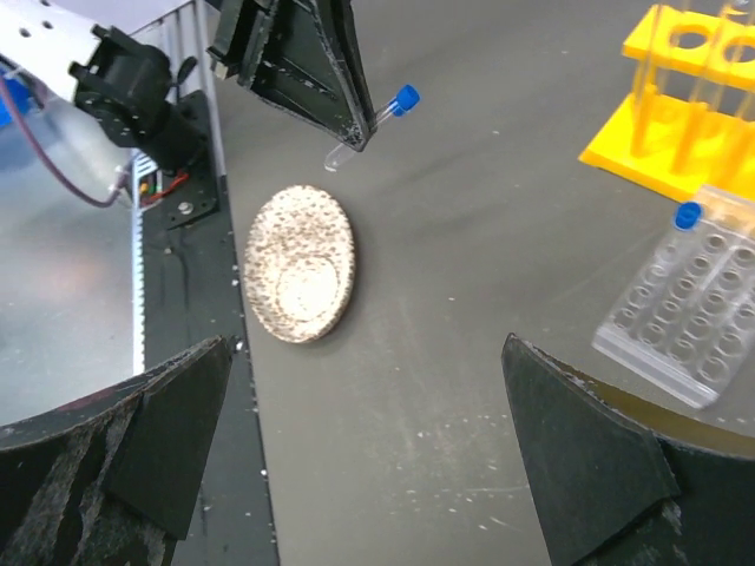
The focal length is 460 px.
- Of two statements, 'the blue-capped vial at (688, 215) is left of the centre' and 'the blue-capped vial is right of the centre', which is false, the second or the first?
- the first
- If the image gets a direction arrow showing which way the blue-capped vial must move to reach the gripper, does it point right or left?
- left
